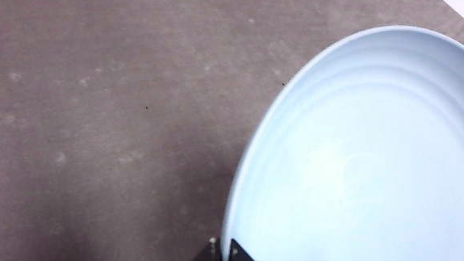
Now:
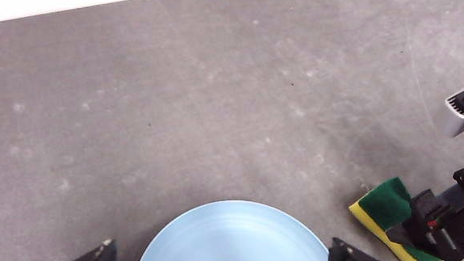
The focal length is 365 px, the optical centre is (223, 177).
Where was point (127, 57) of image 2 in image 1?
[125, 39]
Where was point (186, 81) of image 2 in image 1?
[183, 69]
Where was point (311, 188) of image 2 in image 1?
hidden
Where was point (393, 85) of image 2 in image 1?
hidden
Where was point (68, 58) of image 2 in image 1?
[67, 33]
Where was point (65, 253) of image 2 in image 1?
[61, 224]
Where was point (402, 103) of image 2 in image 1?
hidden
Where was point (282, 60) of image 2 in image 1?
[275, 60]
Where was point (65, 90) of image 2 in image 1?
[63, 65]
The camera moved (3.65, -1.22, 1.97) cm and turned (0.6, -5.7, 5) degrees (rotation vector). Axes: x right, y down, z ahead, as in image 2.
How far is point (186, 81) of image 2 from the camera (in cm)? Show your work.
Match in image 1: (183, 69)
Lens distortion: small
With the camera's turn undone = (183, 69) rotated by (-0.6, 5.7, -5) degrees = (211, 76)
Parallax in x = 211 - 186 = 25 px
Pixels from centre = 211 - 223 = -12 px
Depth = (focal length * move right - pixels from centre * move ahead) / parallax = (365 * 3.65 - (-12) * 1.97) / 25 = (1332.25 - (-23.64)) / 25 = 1355.89 / 25 = 54.2 cm
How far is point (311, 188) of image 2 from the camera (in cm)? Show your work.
Match in image 1: hidden, so can't triangulate
Estimated depth ~ 45.1 cm
